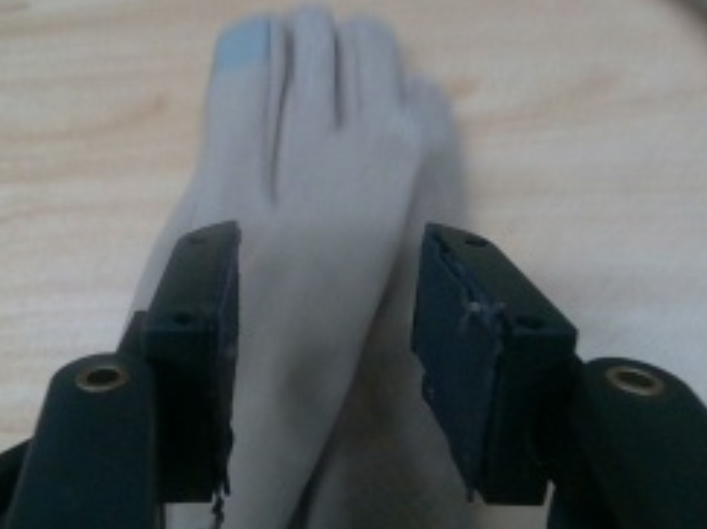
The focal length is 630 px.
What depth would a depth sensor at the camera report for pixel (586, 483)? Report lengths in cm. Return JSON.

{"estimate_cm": 6.6}

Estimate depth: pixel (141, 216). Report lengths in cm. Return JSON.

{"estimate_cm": 17.0}

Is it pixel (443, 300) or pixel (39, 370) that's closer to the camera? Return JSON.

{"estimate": "pixel (443, 300)"}

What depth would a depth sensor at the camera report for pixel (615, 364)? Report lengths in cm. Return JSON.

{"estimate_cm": 7.5}

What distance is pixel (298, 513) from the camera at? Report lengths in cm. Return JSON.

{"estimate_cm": 9.4}

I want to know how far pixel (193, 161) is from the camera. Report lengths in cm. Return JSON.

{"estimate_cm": 17.8}

